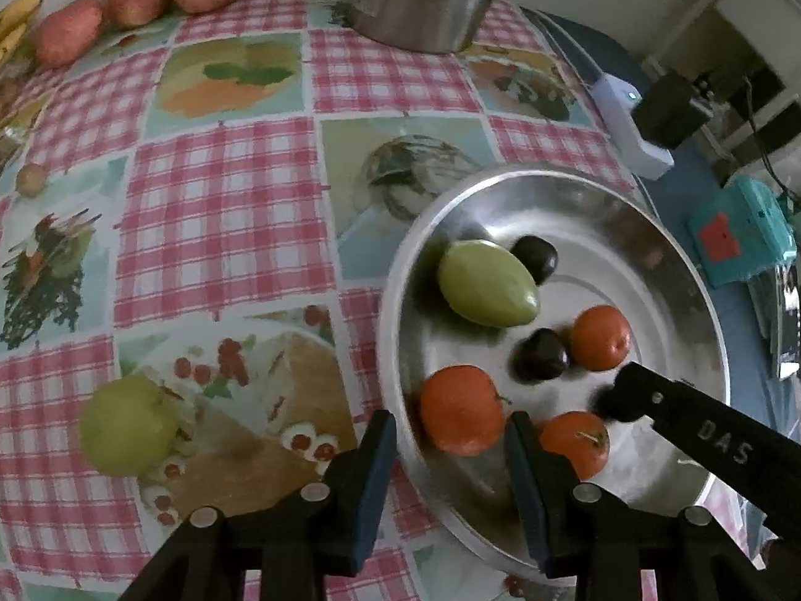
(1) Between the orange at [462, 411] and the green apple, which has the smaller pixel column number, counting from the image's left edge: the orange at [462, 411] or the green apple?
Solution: the green apple
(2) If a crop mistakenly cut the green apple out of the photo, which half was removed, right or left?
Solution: left
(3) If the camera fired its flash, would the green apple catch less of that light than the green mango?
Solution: no
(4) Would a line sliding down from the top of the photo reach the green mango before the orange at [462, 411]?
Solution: yes
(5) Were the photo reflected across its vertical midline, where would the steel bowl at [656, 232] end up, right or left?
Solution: left
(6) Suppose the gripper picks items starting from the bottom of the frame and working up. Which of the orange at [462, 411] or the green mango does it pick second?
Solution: the green mango
